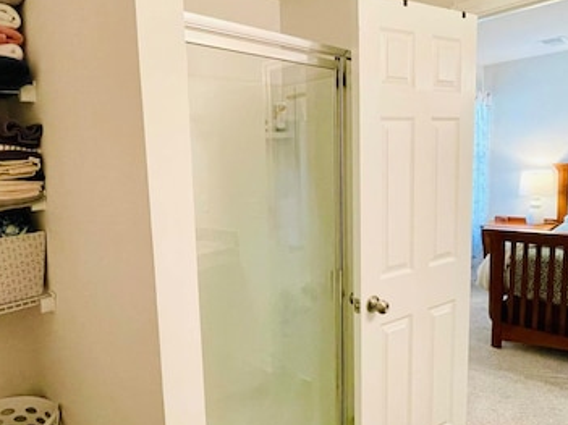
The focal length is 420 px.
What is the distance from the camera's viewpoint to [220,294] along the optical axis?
1433 mm

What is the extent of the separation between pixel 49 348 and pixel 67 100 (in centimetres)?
91

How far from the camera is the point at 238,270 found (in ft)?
4.93

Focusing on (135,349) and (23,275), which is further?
(23,275)

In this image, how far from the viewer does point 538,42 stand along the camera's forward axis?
4.51m

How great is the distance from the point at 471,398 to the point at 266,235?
1.90 metres

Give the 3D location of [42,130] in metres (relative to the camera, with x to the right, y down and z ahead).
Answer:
(-0.79, -0.27, 1.24)

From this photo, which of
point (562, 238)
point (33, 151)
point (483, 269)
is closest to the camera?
point (33, 151)

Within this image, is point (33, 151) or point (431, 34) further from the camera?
point (431, 34)

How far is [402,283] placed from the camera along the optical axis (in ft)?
5.63

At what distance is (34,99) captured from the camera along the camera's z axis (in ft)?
4.12

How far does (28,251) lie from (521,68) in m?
5.66

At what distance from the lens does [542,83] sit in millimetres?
5221

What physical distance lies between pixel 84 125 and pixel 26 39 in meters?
0.52

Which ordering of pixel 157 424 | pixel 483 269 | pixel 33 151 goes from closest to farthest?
pixel 157 424 → pixel 33 151 → pixel 483 269

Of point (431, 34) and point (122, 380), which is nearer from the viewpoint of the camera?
point (122, 380)

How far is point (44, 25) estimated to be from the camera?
1.15 metres

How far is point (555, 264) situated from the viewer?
10.5ft

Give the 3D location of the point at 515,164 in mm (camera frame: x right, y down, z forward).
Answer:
(2633, -569, 5470)

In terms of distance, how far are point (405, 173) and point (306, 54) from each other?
59 centimetres

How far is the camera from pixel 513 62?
5.39 m

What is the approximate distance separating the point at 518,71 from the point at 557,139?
35.2 inches

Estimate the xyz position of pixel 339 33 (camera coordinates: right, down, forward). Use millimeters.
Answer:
(271, -987, 2382)
